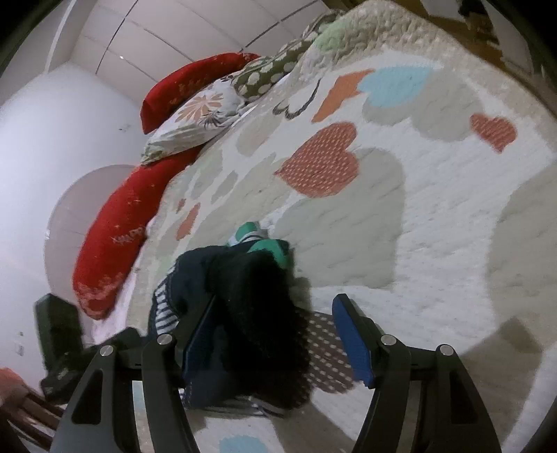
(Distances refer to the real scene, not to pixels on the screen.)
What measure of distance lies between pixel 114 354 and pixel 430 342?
14.1 centimetres

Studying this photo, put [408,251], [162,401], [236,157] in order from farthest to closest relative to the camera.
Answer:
[236,157] > [408,251] > [162,401]

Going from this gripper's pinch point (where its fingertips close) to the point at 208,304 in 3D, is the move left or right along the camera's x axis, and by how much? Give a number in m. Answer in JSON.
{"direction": "left", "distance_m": 0.034}

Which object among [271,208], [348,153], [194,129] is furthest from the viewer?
[194,129]

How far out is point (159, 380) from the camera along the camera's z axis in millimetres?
51

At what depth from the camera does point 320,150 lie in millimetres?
195

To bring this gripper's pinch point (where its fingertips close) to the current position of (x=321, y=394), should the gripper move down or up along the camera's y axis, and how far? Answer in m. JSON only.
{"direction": "down", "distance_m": 0.053}

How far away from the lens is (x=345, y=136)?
0.18 metres

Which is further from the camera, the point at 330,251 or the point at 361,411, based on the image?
the point at 330,251

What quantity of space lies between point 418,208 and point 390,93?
0.14 metres

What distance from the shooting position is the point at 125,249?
68.4 centimetres

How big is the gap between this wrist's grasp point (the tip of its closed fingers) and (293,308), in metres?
0.02

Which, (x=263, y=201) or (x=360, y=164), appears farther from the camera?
(x=263, y=201)

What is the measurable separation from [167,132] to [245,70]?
1.081 feet

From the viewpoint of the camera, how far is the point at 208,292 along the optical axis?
118 millimetres

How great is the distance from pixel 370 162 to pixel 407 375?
147mm

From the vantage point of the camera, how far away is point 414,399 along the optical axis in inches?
2.54

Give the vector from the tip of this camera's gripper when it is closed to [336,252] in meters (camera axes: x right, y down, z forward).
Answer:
(0.040, -0.028, 0.010)

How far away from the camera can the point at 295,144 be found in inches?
9.27

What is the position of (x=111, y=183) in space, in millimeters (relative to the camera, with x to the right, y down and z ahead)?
(-1379, -477, 1368)

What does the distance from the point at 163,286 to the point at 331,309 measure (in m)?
0.13

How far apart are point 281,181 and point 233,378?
0.601ft

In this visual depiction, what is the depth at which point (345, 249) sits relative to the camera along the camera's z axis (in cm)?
13.5

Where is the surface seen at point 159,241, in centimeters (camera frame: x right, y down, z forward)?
(-30.1, 0.3, 49.9)

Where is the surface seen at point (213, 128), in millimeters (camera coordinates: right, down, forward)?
(-191, -344, 578)

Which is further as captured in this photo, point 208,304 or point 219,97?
point 219,97

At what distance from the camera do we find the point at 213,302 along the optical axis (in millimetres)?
104
